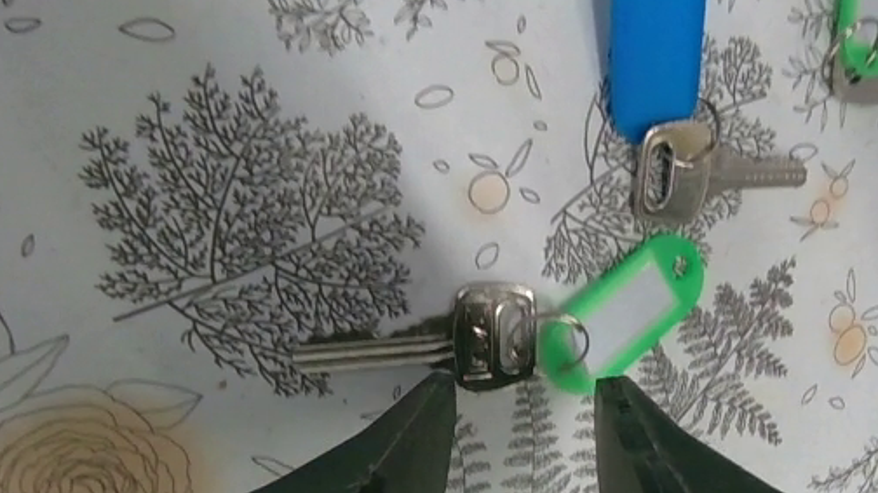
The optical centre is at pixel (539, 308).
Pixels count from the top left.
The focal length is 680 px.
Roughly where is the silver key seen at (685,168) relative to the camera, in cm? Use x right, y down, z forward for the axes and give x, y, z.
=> (3.5, -3.3, 16.0)
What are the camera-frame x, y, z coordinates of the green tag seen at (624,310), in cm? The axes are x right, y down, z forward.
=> (2.1, 0.1, 16.2)
